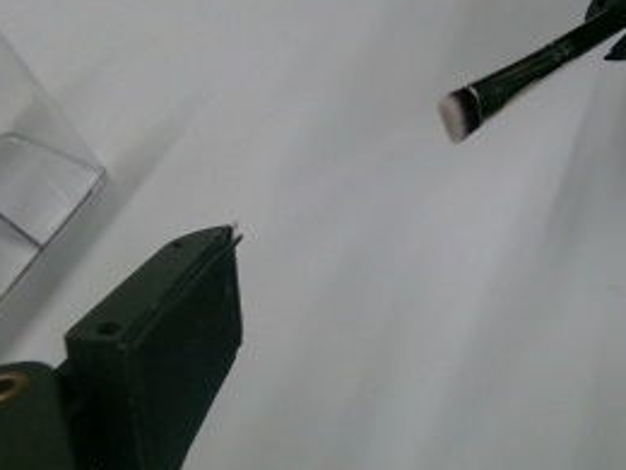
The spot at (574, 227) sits 20 centimetres from the camera.
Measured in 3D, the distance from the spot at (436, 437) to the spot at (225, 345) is 11 centimetres.
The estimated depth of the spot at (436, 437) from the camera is 18 centimetres.
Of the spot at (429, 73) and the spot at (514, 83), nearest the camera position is the spot at (514, 83).
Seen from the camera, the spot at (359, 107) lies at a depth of 24 centimetres.
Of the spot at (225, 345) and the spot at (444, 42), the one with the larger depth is the spot at (444, 42).
